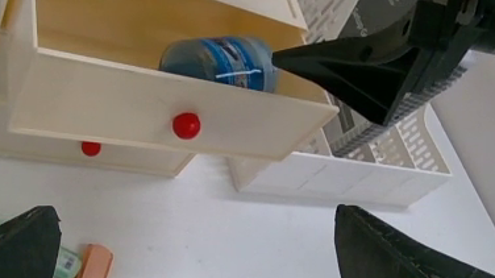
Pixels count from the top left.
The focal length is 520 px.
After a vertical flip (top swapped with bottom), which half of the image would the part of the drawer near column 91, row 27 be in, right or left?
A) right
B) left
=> B) left
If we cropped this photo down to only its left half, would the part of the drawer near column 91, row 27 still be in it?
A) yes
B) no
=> A) yes
